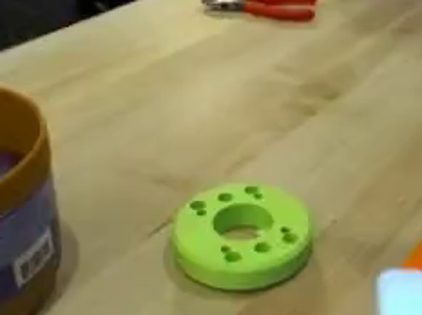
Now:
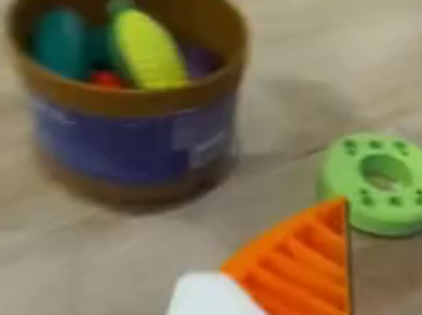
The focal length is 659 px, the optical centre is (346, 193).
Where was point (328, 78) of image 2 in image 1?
[159, 148]
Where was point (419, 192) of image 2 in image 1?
[284, 231]
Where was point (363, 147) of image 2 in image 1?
[212, 204]
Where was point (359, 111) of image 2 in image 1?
[200, 170]
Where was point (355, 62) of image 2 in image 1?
[184, 124]
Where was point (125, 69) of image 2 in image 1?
out of view
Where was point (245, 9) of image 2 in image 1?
[50, 105]
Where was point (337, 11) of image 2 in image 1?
[152, 80]
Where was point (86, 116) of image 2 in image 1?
out of view
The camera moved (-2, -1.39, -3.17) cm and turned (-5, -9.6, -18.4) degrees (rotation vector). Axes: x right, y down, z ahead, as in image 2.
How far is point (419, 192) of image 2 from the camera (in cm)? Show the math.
In image 1: (284, 231)
Lens distortion: small
With the camera's turn undone = (284, 231) rotated by (5, 9.6, 18.4) degrees = (393, 170)
Shift in x = 393 - 419 = -26 px
Pixels from centre = 393 - 346 = 47 px
Depth = (focal length * move right - pixels from centre * move ahead) / shift = (659 * (-2) - 47 * (-3.17)) / (-26) = (-1318 - (-148.99)) / (-26) = -1169.01 / (-26) = 45.0 cm
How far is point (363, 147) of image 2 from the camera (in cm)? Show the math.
In image 1: (212, 204)
Lens distortion: small
With the camera's turn undone = (212, 204) rotated by (5, 9.6, 18.4) degrees = (334, 123)
Shift in x = 334 - 363 = -29 px
Pixels from centre = 334 - 346 = -12 px
Depth = (focal length * move right - pixels from centre * move ahead) / shift = (659 * (-2) - (-12) * (-3.17)) / (-29) = (-1318 - 38.04) / (-29) = -1356.04 / (-29) = 46.8 cm
